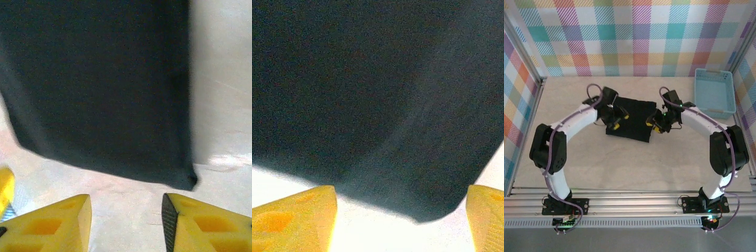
Straight-line range from the fingertips to the t-shirt near 378,64: 105 mm.
